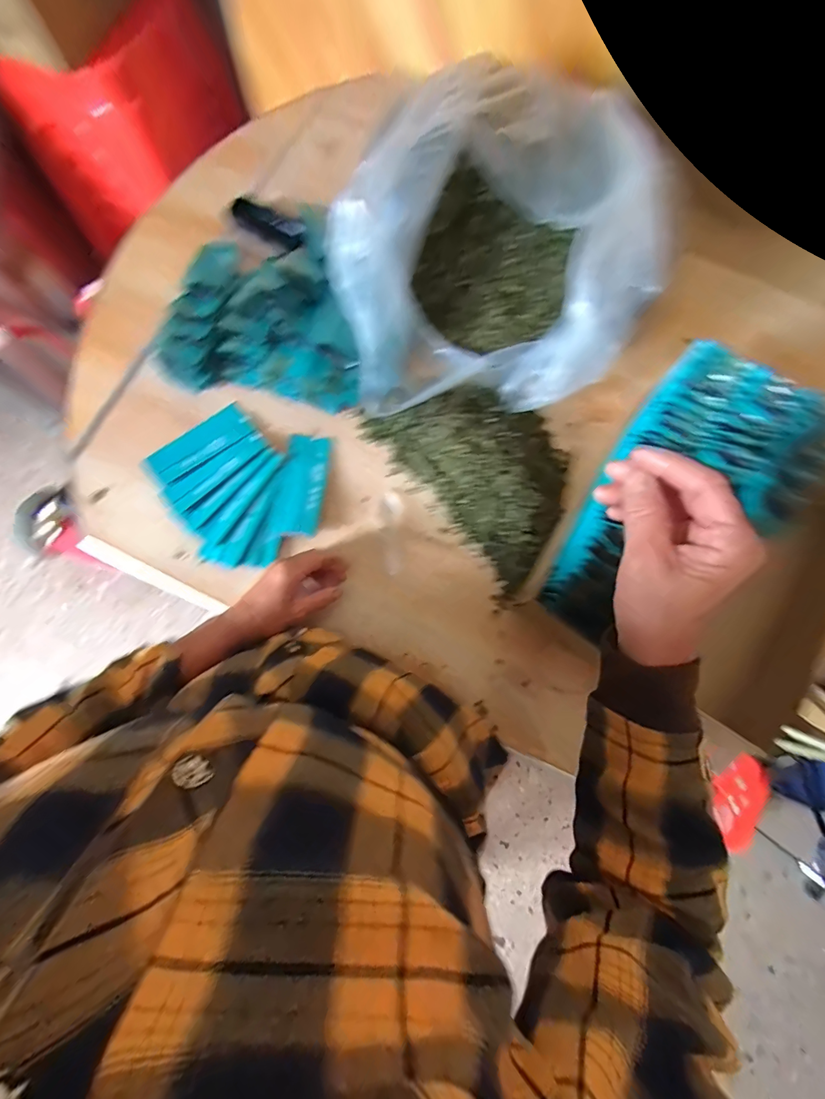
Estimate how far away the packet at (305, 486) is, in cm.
50.4
